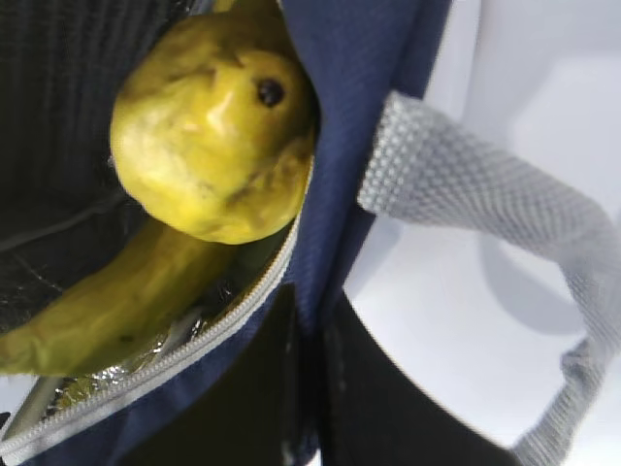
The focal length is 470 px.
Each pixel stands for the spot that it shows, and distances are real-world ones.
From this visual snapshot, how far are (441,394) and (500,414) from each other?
1.08 inches

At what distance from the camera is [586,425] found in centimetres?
20.3

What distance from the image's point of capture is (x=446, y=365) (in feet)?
0.776

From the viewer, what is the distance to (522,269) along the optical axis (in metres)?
0.217

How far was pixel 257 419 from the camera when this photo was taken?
0.065m

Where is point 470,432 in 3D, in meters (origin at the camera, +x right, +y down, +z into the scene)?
(0.021, 0.029, 0.063)

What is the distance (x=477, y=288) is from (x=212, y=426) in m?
0.189

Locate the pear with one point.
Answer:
(214, 136)

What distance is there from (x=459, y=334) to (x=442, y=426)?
180mm

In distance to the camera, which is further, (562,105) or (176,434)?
(562,105)

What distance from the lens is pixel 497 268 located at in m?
0.223

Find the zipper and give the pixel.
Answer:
[254, 297]

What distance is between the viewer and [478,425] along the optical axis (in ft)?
0.746

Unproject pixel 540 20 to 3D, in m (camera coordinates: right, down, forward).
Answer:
(0.102, -0.087, 0.214)

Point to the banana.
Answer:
[117,302]

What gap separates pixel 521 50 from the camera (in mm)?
219

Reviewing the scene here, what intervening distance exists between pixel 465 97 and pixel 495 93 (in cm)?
1.4

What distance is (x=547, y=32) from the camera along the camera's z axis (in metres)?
0.213

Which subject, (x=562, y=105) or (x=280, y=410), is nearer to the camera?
(x=280, y=410)
